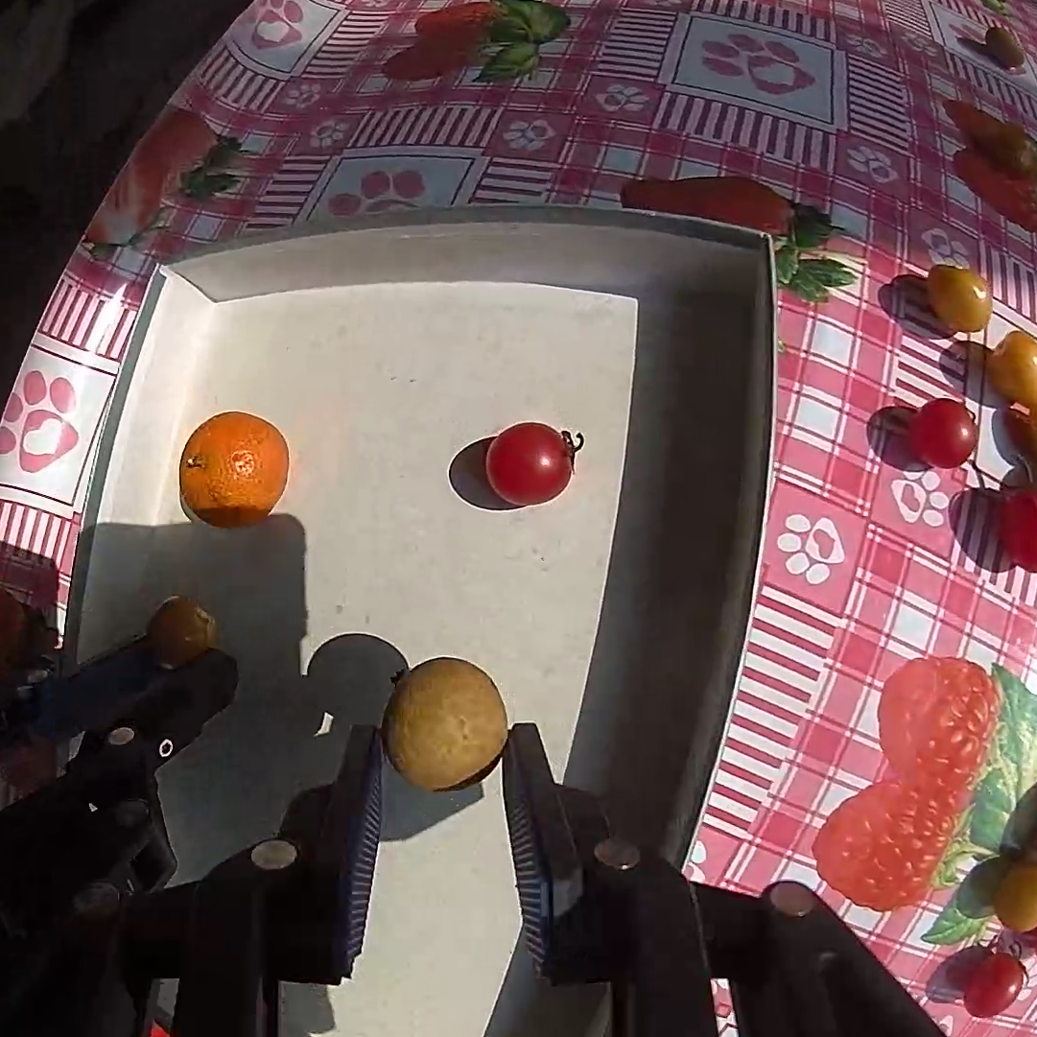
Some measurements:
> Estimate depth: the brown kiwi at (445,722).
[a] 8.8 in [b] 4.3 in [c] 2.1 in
[b] 4.3 in
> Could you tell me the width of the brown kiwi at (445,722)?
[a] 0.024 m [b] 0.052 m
[a] 0.024 m
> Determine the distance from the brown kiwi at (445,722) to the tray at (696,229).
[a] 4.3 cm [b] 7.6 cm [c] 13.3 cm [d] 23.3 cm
[c] 13.3 cm
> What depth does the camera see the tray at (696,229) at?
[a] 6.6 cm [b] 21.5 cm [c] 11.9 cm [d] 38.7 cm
[c] 11.9 cm
